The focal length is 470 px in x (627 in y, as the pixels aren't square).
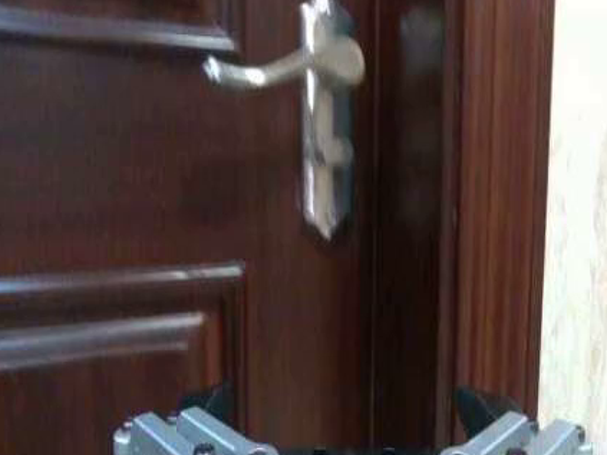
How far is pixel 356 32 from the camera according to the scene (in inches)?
15.91

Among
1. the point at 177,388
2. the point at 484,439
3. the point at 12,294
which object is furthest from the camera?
the point at 177,388

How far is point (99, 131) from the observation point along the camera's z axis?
1.158ft

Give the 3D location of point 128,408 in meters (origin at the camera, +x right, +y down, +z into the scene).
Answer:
(-0.139, 0.108, 0.374)

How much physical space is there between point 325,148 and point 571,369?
25.2 centimetres

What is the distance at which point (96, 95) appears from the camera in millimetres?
351

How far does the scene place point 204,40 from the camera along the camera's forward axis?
14.64 inches

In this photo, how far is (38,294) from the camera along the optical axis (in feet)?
1.14

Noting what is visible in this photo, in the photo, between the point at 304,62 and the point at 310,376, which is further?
the point at 310,376

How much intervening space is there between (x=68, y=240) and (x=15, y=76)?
9.2cm

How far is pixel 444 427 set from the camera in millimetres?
342

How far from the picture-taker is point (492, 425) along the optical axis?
0.15 meters

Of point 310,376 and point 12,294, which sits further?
point 310,376

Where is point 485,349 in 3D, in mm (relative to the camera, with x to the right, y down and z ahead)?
(131, 66, 331)

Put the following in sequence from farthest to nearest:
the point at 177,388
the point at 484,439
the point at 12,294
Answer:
the point at 177,388 → the point at 12,294 → the point at 484,439

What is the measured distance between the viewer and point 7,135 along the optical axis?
1.097ft

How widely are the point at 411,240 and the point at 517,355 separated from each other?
0.331ft

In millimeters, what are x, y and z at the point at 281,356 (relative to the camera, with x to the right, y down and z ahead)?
(-19, 85, 409)

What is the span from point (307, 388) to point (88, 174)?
0.22m

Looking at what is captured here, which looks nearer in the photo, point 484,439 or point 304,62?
point 484,439

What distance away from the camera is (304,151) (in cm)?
39.7

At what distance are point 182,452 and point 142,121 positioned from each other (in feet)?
0.86

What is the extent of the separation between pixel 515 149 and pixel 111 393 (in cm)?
33.3
